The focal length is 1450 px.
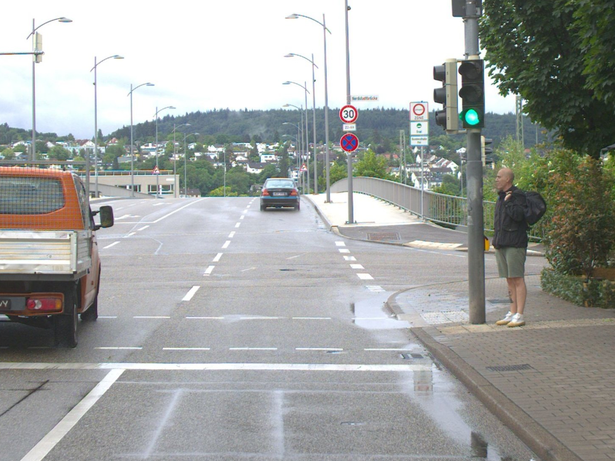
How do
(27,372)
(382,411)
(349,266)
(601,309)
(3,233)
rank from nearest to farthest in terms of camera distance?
(382,411) → (27,372) → (3,233) → (601,309) → (349,266)

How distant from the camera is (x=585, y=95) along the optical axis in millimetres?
21854

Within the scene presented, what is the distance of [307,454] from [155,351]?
6.14m

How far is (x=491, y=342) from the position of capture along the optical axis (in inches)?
602

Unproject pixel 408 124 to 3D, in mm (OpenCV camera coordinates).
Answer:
(3203, -3340, 45999)

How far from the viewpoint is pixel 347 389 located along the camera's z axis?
40.2ft

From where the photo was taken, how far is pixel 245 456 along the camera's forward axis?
8.87 metres

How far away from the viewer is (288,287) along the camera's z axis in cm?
2559

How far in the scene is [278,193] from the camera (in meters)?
60.9

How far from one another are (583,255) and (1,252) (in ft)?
29.5

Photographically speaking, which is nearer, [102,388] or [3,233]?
[102,388]

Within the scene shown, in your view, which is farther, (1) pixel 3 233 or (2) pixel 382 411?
(1) pixel 3 233

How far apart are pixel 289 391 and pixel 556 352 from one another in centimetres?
316

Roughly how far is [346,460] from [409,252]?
28.6 metres

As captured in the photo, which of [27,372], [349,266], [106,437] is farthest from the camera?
[349,266]

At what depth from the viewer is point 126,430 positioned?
9837 mm

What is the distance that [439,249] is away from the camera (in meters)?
39.2

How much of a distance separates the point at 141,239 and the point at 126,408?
29.1m

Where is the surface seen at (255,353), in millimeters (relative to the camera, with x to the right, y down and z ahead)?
(-538, 1259, 14947)

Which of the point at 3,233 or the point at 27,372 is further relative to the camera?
the point at 3,233

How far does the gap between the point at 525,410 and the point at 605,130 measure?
1294 centimetres

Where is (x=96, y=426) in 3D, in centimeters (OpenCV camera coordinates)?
(-145, 134, 995)

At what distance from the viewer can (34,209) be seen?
16.0 metres
